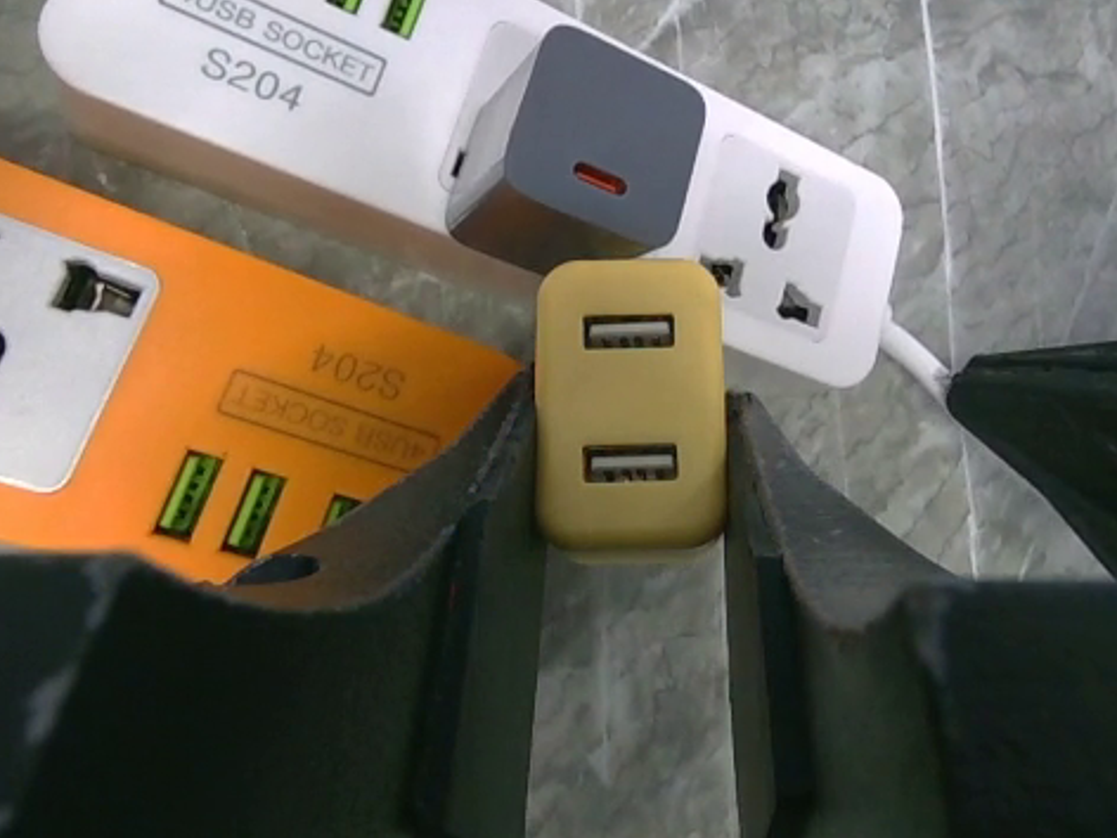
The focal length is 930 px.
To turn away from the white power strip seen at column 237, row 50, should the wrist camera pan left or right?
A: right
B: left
A
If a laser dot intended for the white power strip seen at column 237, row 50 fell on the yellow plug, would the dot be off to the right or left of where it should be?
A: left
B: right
B
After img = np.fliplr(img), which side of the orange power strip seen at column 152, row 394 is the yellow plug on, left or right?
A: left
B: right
A
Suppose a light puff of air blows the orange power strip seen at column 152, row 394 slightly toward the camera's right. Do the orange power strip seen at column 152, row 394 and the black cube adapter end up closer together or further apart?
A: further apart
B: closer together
B
